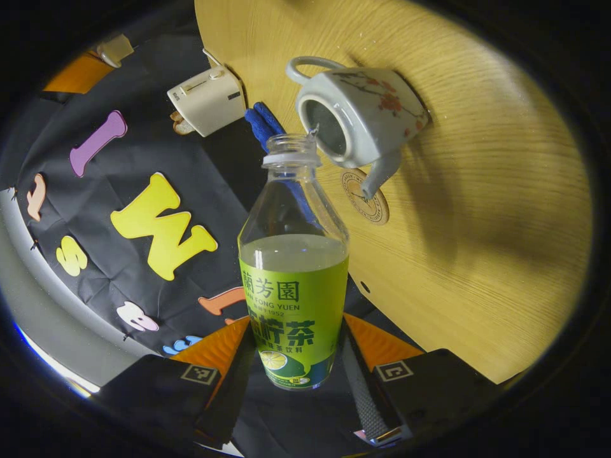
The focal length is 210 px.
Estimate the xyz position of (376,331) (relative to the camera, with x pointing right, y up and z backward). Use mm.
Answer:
(44, -70, -104)

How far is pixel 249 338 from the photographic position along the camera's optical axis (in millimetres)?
109

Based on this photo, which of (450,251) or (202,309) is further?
(202,309)

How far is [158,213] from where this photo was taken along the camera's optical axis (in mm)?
603

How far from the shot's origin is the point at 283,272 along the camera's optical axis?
8.8 centimetres

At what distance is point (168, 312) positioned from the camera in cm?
73.5

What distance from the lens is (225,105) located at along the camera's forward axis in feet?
1.324

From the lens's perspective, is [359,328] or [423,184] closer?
[359,328]

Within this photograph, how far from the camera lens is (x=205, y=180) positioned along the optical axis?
61.4 centimetres

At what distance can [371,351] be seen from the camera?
0.084 m

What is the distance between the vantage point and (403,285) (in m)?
0.346

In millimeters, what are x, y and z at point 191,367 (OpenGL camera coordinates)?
(-49, -69, -58)

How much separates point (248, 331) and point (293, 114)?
0.351m

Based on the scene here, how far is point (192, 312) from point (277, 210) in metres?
0.944

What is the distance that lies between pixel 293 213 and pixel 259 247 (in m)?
0.024

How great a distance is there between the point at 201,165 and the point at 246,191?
0.642 ft

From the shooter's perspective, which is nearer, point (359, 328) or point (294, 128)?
point (359, 328)
